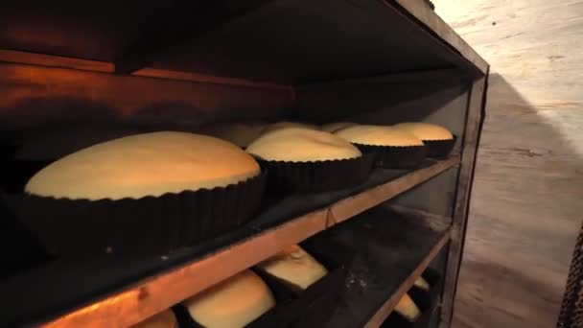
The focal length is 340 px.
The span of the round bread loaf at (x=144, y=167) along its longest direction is 21.0 cm.
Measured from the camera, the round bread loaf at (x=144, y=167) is 31.1 cm away.
